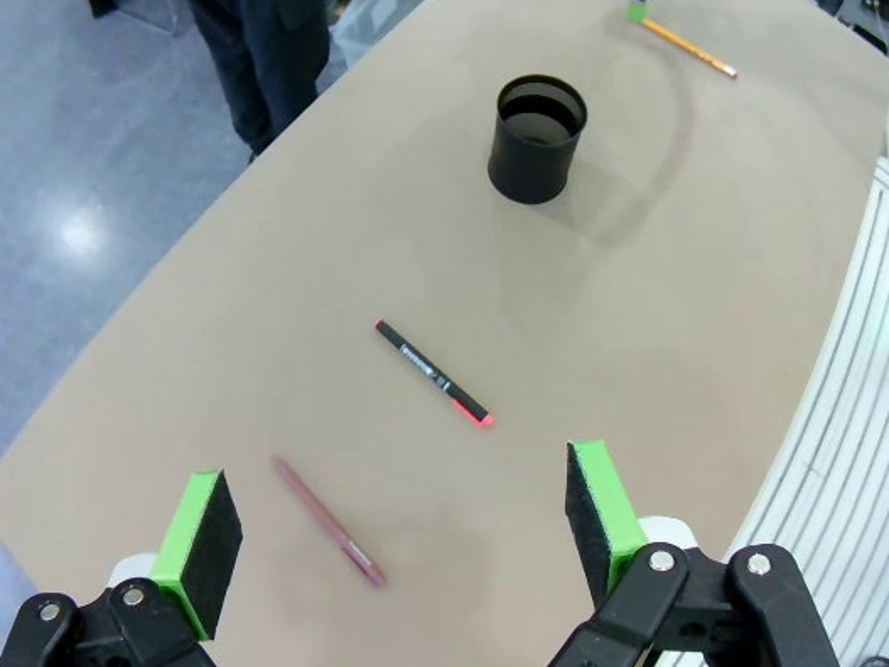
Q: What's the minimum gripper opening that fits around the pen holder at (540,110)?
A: roughly 7.3 cm
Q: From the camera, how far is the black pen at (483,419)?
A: roughly 51.3 cm
